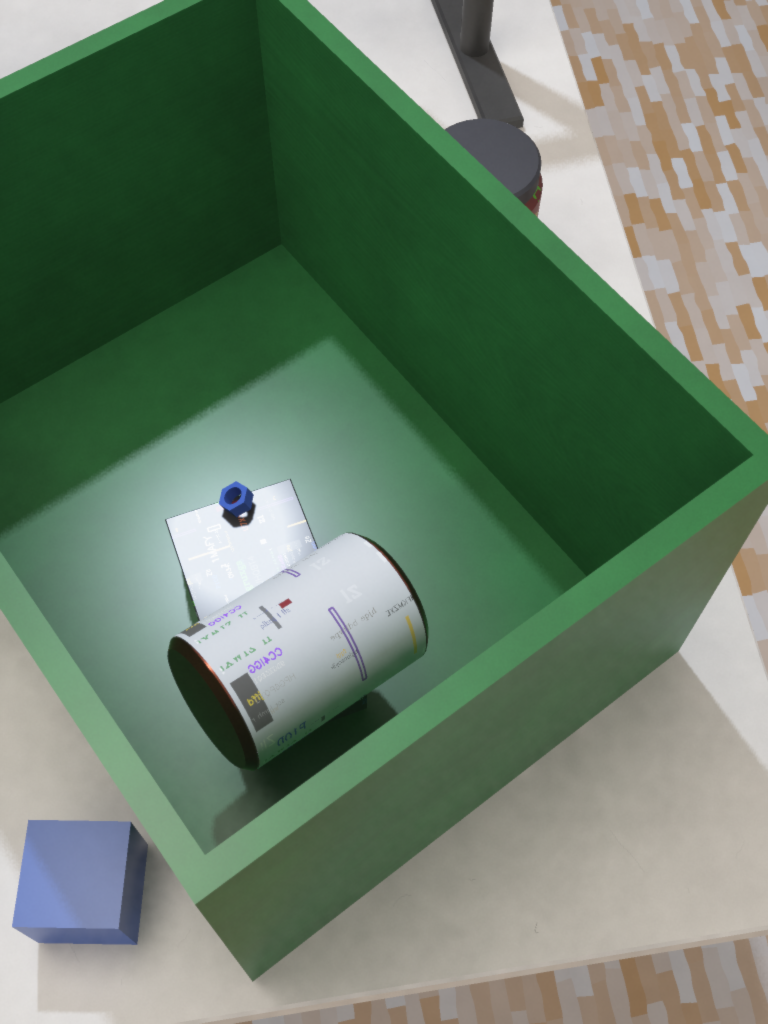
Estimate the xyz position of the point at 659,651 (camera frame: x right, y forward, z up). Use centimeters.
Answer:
(15.1, 65.5, -7.6)

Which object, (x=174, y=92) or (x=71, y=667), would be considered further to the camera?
(x=174, y=92)

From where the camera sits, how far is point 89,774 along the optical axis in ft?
2.174

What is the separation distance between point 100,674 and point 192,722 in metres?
0.062

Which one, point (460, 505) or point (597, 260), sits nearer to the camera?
point (460, 505)

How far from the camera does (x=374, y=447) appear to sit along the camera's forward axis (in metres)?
0.759

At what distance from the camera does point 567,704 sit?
1.951 feet

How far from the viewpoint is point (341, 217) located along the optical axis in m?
0.725

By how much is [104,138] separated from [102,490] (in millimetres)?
211

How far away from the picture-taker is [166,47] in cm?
64.4

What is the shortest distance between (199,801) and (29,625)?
8.69 inches

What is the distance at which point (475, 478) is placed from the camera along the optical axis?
29.49 inches

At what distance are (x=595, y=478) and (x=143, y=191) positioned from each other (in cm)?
31.8

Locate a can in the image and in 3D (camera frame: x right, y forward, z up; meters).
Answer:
[298,649], at (-0.039, 0.549, -0.063)

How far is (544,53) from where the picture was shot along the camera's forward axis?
0.931m

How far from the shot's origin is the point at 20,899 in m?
0.581

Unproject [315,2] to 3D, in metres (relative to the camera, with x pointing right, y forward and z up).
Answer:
(-0.055, 0.957, 0.408)

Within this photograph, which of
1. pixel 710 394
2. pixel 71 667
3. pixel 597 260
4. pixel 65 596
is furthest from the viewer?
pixel 597 260
